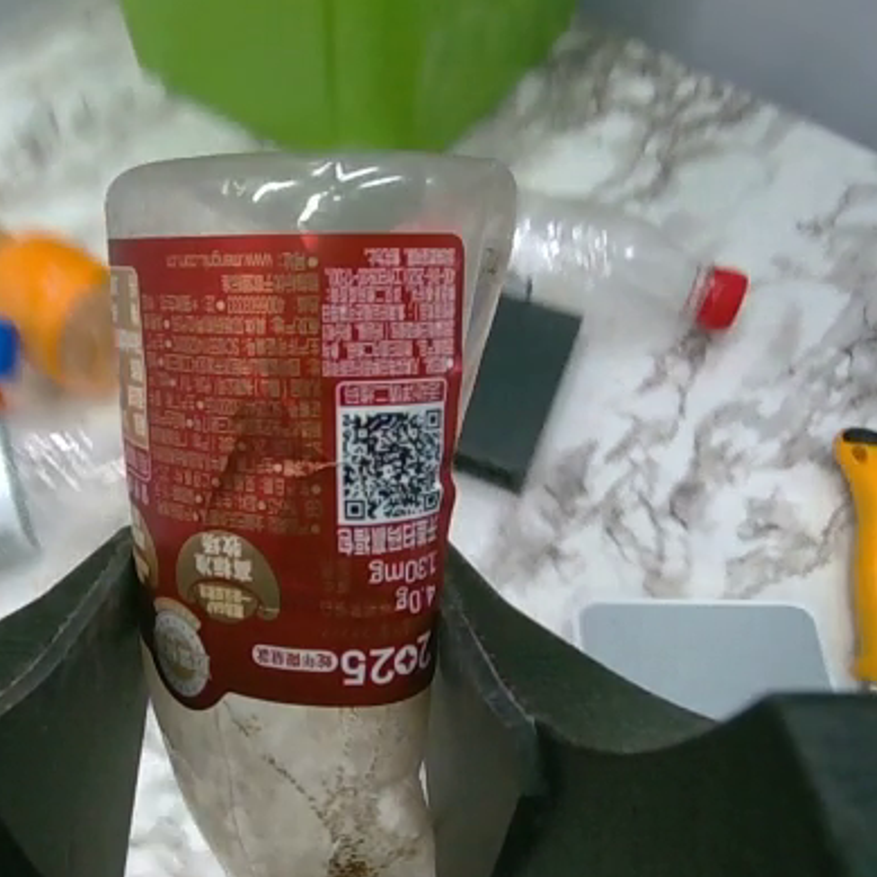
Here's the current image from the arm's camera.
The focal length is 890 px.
Which direction, right or left, do you sweep the bottle at pixel (34, 280) to get it farther from the gripper, as the camera sees it?
left
From the camera's point of view, which way should the gripper move to get away from the bottle at pixel (34, 280), left or right?
right
